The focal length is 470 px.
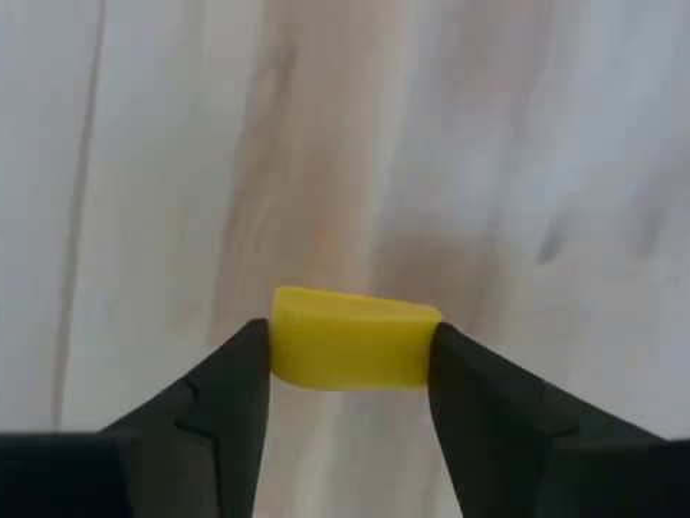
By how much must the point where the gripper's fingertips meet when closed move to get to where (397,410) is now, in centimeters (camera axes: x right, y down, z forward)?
(1.5, 2.8, 3.6)

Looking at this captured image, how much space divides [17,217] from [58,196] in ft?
0.048

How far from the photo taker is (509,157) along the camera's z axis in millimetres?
136

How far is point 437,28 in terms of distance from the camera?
0.130 meters

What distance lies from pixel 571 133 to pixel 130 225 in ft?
0.424

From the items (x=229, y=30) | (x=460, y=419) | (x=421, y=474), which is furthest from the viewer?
(x=421, y=474)

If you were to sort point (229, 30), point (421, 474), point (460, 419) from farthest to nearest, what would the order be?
point (421, 474) → point (229, 30) → point (460, 419)

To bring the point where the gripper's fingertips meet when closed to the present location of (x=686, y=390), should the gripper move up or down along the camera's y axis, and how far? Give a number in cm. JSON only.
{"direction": "down", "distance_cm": 2.0}

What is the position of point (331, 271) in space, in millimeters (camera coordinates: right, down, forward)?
(-4, 4, 138)

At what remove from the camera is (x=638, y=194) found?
138 millimetres

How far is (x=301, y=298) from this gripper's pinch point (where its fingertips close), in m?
0.017

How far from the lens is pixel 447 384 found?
0.299ft

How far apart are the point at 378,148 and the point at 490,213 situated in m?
0.037

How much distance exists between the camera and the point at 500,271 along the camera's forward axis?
140 mm

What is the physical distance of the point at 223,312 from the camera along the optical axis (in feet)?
0.456

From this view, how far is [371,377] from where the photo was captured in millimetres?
100

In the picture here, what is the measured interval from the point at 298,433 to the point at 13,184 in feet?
0.378

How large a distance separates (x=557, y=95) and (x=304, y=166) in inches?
2.85

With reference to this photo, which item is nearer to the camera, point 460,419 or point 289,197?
point 460,419

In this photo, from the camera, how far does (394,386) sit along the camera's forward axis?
0.103 meters

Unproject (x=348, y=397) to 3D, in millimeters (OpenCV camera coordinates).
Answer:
(1, 43, 144)

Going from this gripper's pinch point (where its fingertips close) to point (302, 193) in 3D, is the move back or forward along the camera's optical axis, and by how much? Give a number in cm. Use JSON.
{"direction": "forward", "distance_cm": 2.5}

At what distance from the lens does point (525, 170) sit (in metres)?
0.136

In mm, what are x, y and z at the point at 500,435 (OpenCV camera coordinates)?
(23, 27, 73)

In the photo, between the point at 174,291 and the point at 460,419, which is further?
the point at 174,291

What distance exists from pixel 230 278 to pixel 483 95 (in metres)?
0.089
